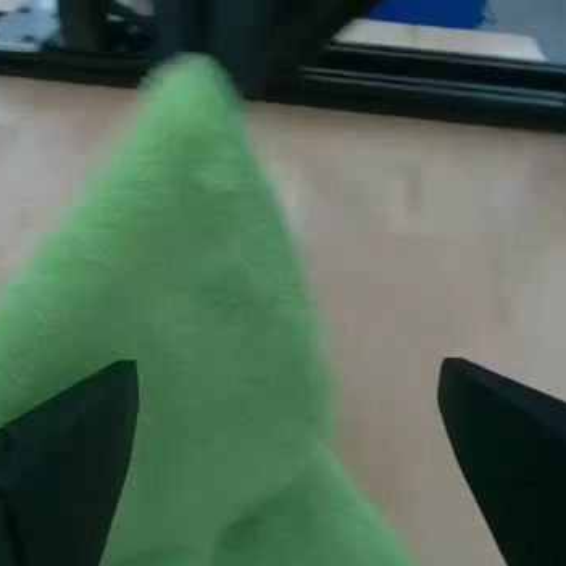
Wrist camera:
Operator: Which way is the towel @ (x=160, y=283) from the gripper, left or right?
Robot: Left for the towel @ (x=160, y=283).
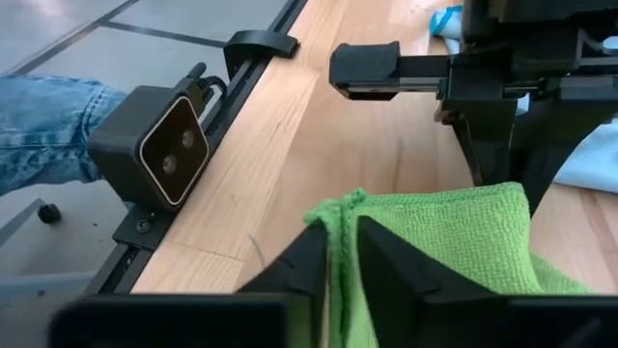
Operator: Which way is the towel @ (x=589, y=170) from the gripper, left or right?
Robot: Right for the towel @ (x=589, y=170).
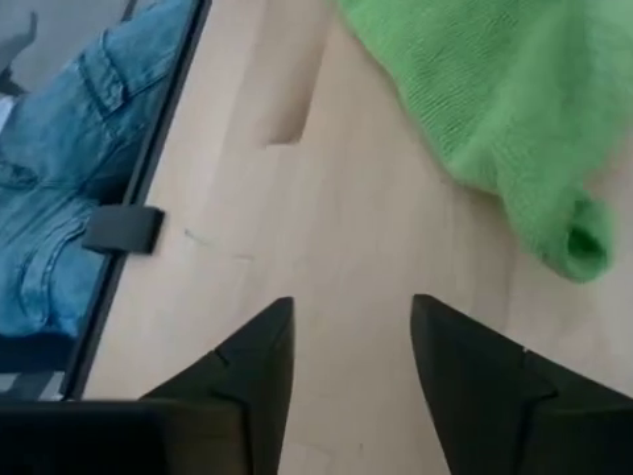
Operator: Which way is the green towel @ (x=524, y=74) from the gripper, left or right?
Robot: Right for the green towel @ (x=524, y=74).
